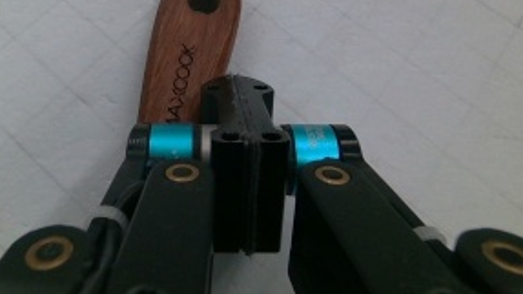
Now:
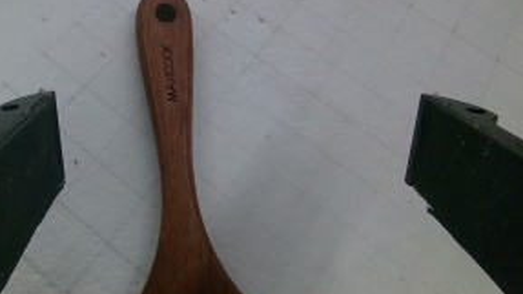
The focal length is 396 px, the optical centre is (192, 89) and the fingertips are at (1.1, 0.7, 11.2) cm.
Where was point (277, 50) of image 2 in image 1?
[250, 41]
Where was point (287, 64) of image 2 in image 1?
[261, 63]
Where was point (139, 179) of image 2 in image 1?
[10, 229]
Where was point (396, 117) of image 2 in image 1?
[419, 152]
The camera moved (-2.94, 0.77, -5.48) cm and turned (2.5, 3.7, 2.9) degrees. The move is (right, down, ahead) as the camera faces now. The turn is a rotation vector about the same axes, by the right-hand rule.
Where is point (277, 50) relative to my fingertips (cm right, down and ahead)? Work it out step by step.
Match in image 1: (250, 41)
Lens distortion: small
Corrected for the turn = (250, 41) rotated by (-2.5, -3.7, -2.9) degrees = (222, 57)
Parallax in x = 222 - 277 = -55 px
Pixels from centre = 222 - 192 = 30 px
Depth = (focal length * move right - pixels from centre * move ahead) / parallax = (396 * (-2.94) - 30 * (-5.48)) / (-55) = (-1164.24 - (-164.4)) / (-55) = -999.84 / (-55) = 18.2 cm
Right of the camera = (x - centre x) * depth / focal length = (277 - 192) * 18.2 / 396 = 3.9 cm
Down from the camera = (y - centre y) * depth / focal length = (50 - 89) * 18.2 / 396 = -1.8 cm
Offset = (right, down, depth) - fingertips = (3.9, -1.8, 18.2) - (1.1, 0.7, 11.2) = (2.8, -2.5, 7.0) cm
Is that point where the fingertips would close? no
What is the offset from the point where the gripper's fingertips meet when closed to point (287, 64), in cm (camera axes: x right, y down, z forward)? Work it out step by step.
Match in image 1: (261, 63)
Lens distortion: small
Corrected for the turn = (261, 63) rotated by (-2.5, -3.7, -2.9) degrees = (234, 78)
Parallax in x = 234 - 287 = -53 px
Pixels from centre = 234 - 192 = 42 px
Depth = (focal length * move right - pixels from centre * move ahead) / parallax = (396 * (-2.94) - 42 * (-5.48)) / (-53) = (-1164.24 - (-230.16)) / (-53) = -934.08 / (-53) = 17.6 cm
Right of the camera = (x - centre x) * depth / focal length = (287 - 192) * 17.6 / 396 = 4.2 cm
Down from the camera = (y - centre y) * depth / focal length = (64 - 89) * 17.6 / 396 = -1.1 cm
Offset = (right, down, depth) - fingertips = (4.2, -1.1, 17.6) - (1.1, 0.7, 11.2) = (3.1, -1.8, 6.4) cm
Is that point where the fingertips would close? no
